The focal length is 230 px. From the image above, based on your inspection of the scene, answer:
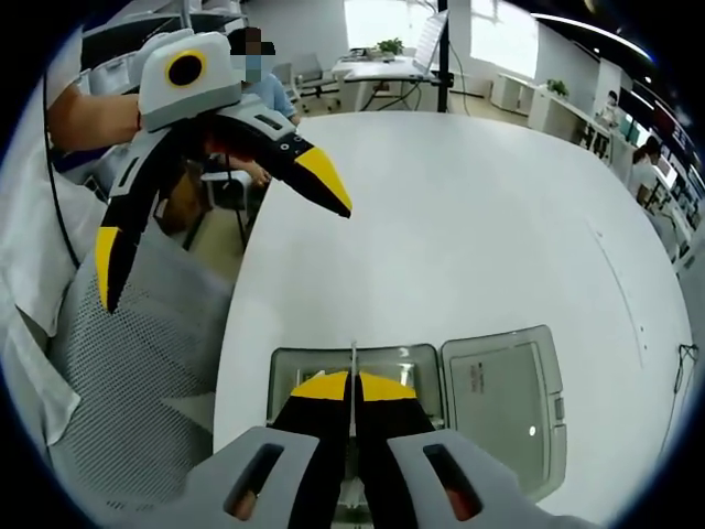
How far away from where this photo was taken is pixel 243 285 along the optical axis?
24.3 cm

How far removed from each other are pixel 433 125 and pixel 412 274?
17.53 inches

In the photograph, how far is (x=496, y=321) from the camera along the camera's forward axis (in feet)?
0.63

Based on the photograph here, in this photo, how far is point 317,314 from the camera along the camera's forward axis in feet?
0.71

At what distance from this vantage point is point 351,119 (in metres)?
0.50

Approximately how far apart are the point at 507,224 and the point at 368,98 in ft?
6.67

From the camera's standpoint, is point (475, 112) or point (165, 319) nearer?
point (165, 319)

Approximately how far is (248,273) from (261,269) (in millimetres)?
17

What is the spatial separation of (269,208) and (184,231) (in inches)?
60.26

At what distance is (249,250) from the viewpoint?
0.27m

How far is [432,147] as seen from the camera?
0.39m

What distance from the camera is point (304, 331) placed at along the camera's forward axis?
20.8 centimetres

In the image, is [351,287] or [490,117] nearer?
[351,287]

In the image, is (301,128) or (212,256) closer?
(301,128)

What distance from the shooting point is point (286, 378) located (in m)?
0.15

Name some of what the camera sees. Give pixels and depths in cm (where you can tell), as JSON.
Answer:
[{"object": "box", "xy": [289, 369], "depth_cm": 15.5}, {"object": "thin clear divider", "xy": [354, 365]}]

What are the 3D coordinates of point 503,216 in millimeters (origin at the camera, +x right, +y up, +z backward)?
(211, 74, -271)

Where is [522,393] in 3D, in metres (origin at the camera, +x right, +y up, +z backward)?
(0.137, -0.100, -0.131)
